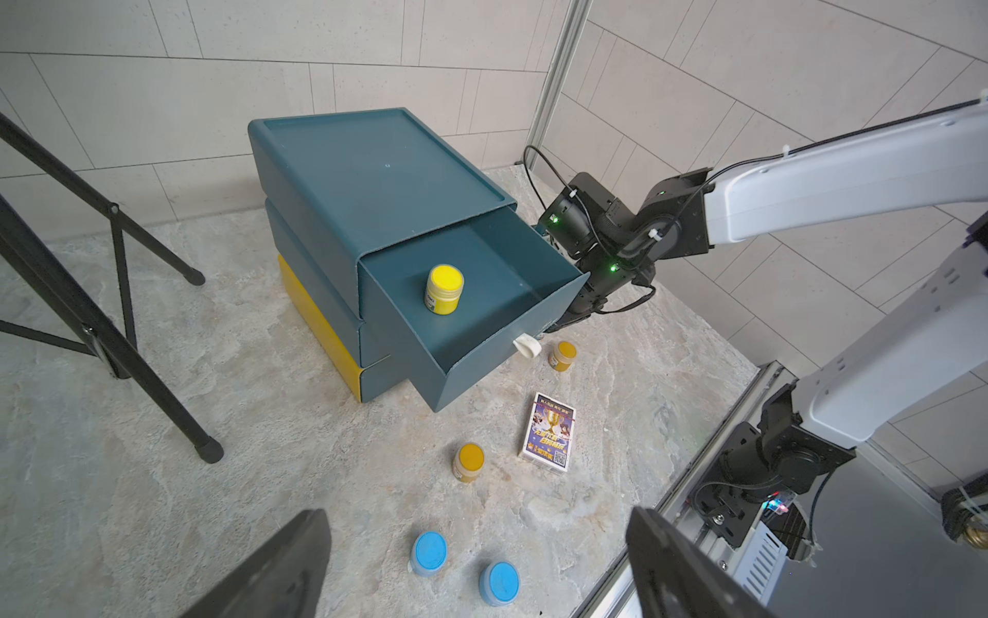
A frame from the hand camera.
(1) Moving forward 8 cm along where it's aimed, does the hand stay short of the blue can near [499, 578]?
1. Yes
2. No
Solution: 1
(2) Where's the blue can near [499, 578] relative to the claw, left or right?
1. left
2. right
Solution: 2
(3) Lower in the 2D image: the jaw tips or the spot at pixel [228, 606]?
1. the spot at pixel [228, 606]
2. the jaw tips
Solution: 1
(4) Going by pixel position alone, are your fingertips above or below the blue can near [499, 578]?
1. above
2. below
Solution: 1
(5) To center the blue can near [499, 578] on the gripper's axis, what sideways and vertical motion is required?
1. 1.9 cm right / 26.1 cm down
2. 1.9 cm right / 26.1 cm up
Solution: 1
